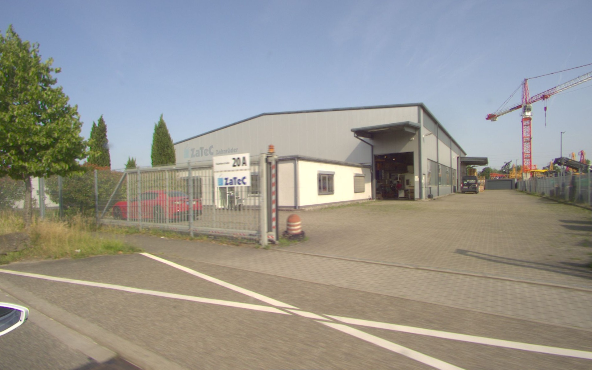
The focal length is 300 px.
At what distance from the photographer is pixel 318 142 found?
30.2 m

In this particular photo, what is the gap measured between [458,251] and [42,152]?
34.7ft

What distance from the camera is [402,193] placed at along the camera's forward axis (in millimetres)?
32208

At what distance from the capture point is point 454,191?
4507 cm

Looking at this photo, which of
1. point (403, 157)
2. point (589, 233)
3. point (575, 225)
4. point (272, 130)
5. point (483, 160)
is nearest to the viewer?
point (589, 233)

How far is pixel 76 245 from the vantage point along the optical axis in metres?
6.98

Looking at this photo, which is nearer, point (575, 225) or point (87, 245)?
point (87, 245)

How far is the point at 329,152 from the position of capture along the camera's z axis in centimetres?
2952

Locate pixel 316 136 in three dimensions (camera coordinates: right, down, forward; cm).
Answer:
(201, -527, 3034)

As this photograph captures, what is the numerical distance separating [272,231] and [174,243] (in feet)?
8.60

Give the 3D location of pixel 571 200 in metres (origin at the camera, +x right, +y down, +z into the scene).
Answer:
(20.50, 0.70, 22.59)

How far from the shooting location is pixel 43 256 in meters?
6.62

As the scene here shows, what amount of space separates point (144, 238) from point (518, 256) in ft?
30.1

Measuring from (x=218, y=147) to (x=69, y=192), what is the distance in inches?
973

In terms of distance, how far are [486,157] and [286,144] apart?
3949cm

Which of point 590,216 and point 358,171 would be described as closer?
point 590,216

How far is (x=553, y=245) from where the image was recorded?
22.8 ft

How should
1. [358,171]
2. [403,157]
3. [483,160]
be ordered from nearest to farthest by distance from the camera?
1. [358,171]
2. [483,160]
3. [403,157]

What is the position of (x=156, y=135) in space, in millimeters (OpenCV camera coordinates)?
(-9994, -3825, 21677)

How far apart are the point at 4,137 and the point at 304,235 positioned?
7.52m

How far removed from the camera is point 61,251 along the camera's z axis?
674 cm

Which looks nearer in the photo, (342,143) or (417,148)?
(417,148)

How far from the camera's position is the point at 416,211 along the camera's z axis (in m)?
16.6
